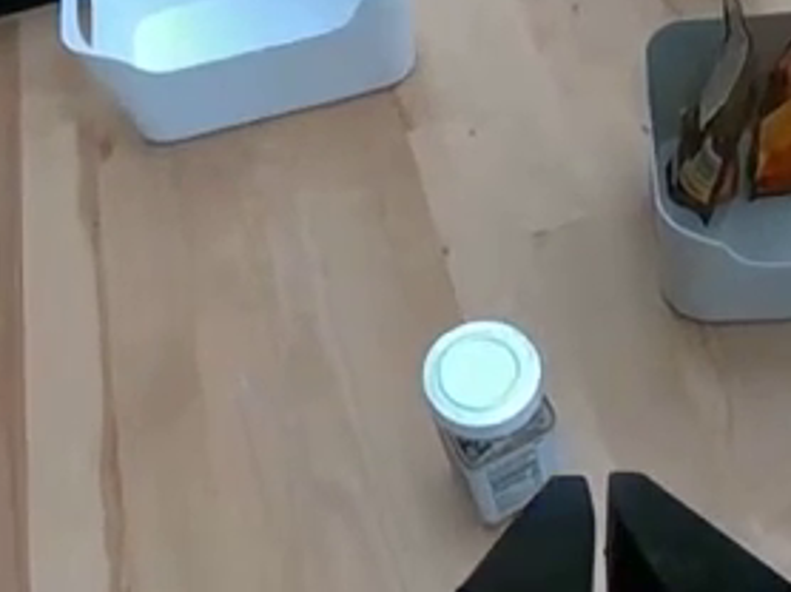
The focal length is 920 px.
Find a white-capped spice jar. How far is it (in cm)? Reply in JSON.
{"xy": [485, 371], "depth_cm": 34.4}
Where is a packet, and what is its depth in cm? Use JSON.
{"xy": [712, 120], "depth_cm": 45.1}
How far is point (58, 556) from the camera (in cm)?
43.9
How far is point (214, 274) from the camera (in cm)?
51.2
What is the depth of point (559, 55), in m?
0.568
